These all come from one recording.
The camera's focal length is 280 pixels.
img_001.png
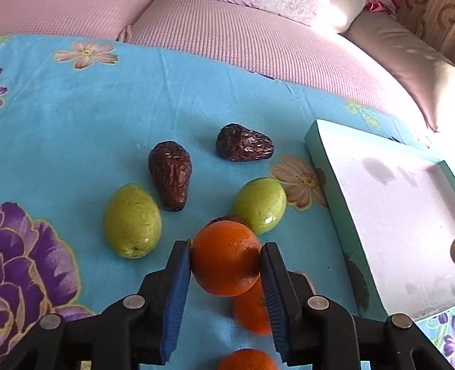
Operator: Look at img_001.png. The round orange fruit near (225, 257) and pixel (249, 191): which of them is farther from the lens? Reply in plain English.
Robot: Pixel (249, 191), I'd say.
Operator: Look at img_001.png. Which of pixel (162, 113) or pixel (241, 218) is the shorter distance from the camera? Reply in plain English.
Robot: Pixel (241, 218), it seems.
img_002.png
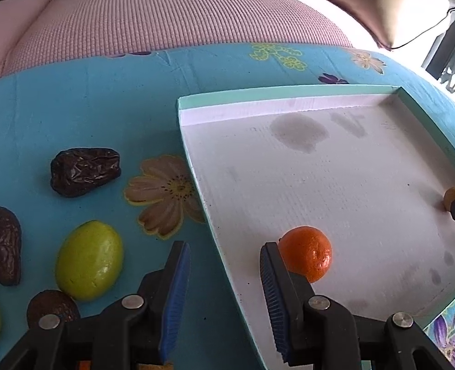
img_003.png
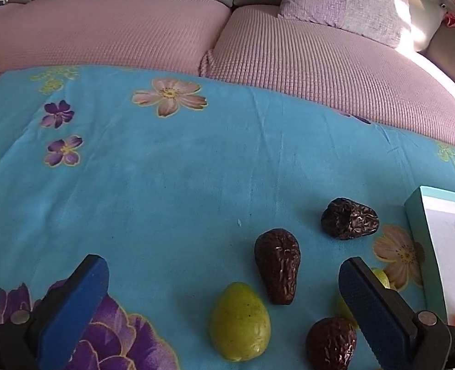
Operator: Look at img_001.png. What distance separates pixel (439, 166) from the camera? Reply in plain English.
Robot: About 15.1 inches from the camera.
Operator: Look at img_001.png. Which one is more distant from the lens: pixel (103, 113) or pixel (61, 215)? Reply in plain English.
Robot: I'd go with pixel (103, 113).
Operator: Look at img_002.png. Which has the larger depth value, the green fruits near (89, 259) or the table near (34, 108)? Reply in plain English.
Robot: It's the table.
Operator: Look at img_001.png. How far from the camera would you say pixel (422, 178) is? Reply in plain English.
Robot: 14.4 inches.
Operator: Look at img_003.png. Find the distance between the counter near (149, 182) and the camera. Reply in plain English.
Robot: I'd say 9.4 inches.
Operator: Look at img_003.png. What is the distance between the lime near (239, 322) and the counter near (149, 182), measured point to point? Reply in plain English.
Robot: Best guess: 5.6 inches.
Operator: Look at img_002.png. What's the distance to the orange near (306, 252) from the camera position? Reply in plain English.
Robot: I'd estimate 6.1 inches.
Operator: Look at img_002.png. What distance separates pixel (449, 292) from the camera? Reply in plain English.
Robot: 6.6 inches, roughly.
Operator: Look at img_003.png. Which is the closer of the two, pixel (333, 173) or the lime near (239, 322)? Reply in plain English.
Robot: I'd say the lime near (239, 322).
